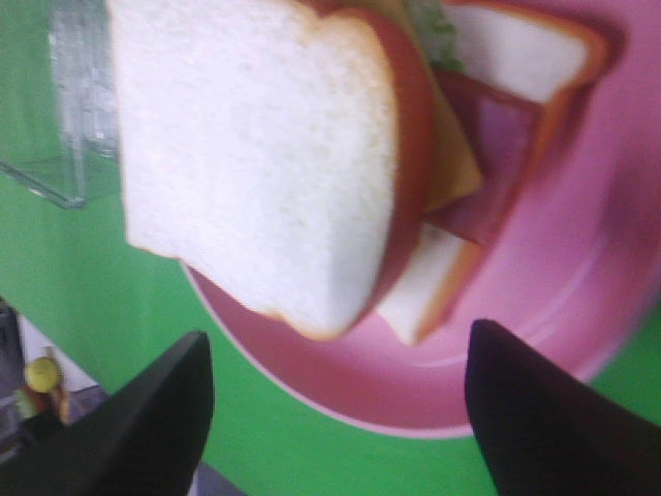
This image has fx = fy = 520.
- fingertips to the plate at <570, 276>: 78 millimetres
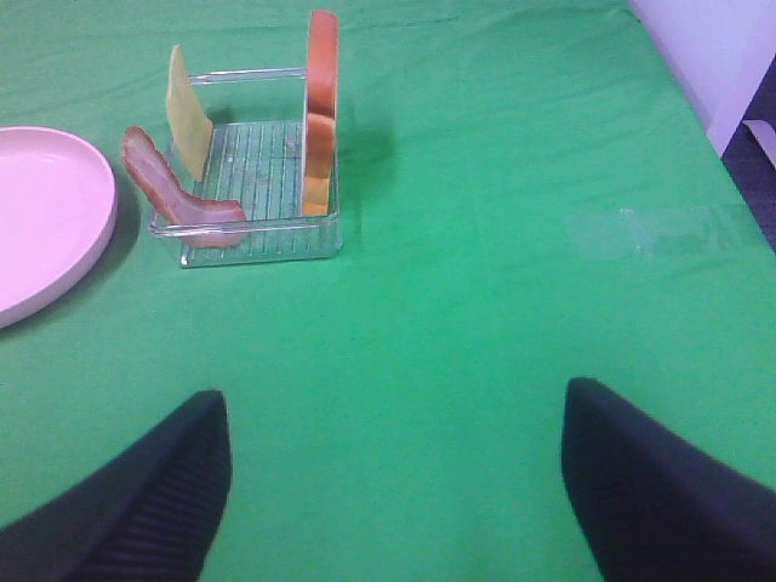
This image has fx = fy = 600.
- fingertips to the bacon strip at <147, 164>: 363 millimetres
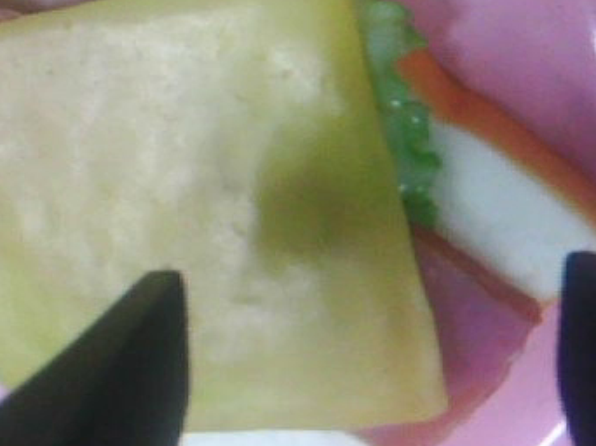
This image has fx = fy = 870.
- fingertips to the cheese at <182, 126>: 43 millimetres
